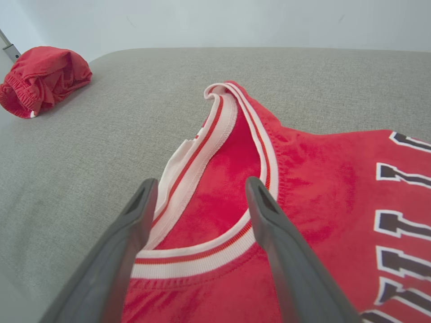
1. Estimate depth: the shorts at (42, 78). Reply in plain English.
Somewhere near 338 mm.
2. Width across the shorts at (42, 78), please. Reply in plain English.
Best guess: 97 mm.
